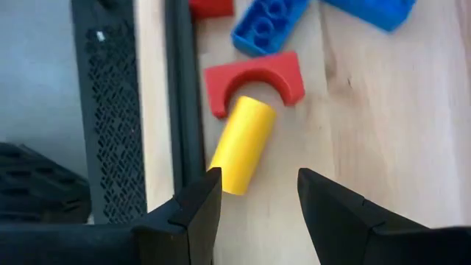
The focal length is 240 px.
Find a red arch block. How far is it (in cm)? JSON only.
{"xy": [274, 69], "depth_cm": 15.0}
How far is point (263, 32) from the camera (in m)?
0.16
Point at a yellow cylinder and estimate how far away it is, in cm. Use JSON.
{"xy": [249, 126], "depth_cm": 15.0}
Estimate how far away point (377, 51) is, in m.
0.18
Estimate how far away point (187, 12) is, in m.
0.16
